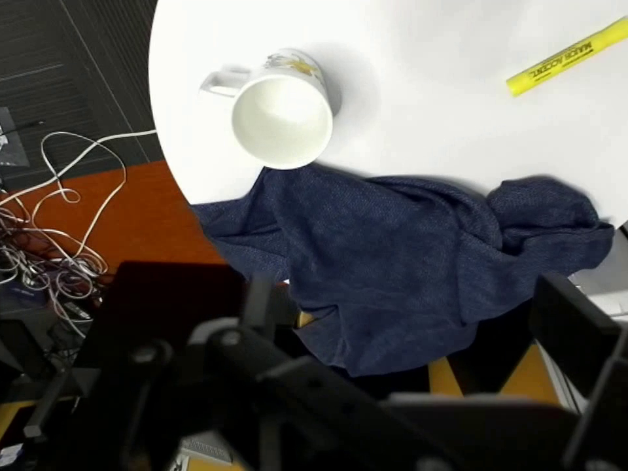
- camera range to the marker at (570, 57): 0.463 metres
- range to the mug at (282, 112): 0.516 metres
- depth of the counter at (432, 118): 0.524 metres
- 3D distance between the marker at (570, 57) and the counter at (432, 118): 0.139 metres
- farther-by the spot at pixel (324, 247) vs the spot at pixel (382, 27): 0.139 metres
